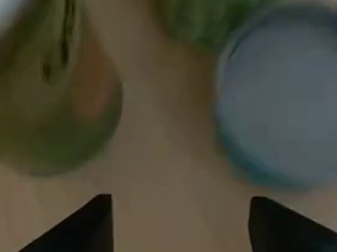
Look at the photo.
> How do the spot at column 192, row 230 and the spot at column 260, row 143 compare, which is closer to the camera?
the spot at column 260, row 143
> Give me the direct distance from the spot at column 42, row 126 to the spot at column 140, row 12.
around 8.7 cm
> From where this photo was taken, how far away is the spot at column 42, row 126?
around 11.1 cm
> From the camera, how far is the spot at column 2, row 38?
around 7.4 cm
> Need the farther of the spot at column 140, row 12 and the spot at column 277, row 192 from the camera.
the spot at column 140, row 12
